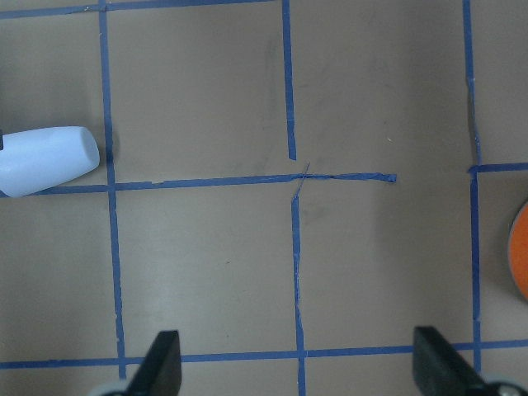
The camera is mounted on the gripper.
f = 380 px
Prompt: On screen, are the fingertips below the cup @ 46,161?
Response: yes

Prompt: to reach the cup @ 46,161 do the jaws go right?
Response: no

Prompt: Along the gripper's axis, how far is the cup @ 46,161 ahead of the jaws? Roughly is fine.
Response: 12 in

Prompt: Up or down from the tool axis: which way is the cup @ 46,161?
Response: up

